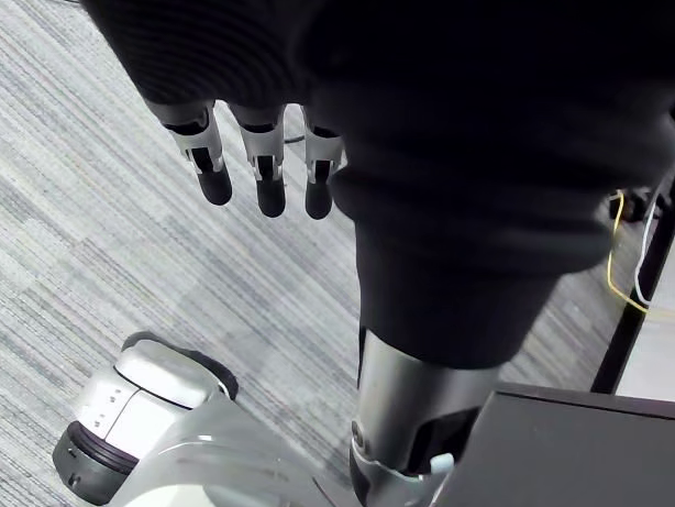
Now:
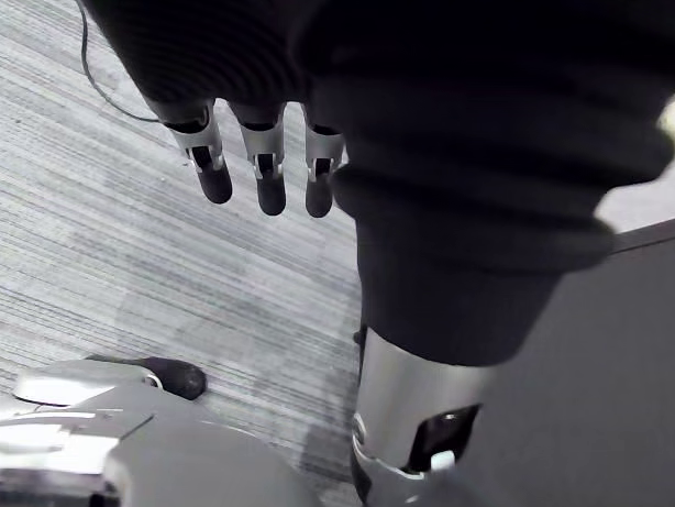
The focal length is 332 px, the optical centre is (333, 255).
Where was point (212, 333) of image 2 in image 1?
[257, 347]
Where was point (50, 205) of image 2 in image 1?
[159, 184]
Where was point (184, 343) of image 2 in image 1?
[228, 348]
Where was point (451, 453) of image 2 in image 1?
on the gripper
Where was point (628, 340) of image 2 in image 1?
out of view
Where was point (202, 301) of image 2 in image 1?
[258, 313]
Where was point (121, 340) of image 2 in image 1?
[176, 326]
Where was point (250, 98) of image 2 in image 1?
on the gripper
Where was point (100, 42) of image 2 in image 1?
hidden
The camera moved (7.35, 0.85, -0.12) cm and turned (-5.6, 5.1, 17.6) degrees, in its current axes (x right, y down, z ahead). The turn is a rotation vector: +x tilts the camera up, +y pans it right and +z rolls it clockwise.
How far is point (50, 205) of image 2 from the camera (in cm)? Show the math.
Match in image 1: (159, 184)
Lens distortion: small
Without the rotation = (159, 184) rotated by (5.6, -5.1, -17.6) degrees = (96, 210)
Disparity in x = 96 − 50 = 46 px
Pixels from centre = 96 − 333 = -237 px
Depth = (focal length × move right − pixels from centre × move ahead) ÷ disparity = (332 × 7.35 − (-237) × (-0.12)) ÷ 46 = (2440.2 − 28.44) ÷ 46 = 2411.76 ÷ 46 = 52.4 cm
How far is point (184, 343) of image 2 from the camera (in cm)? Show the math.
Match in image 1: (228, 348)
Lens distortion: small
Without the rotation = (228, 348) rotated by (5.6, -5.1, -17.6) degrees = (227, 348)
Disparity in x = 227 − 184 = 43 px
Pixels from centre = 227 − 333 = -106 px
Depth = (focal length × move right − pixels from centre × move ahead) ÷ disparity = (332 × 7.35 − (-106) × (-0.12)) ÷ 43 = (2440.2 − 12.72) ÷ 43 = 2427.48 ÷ 43 = 56.5 cm
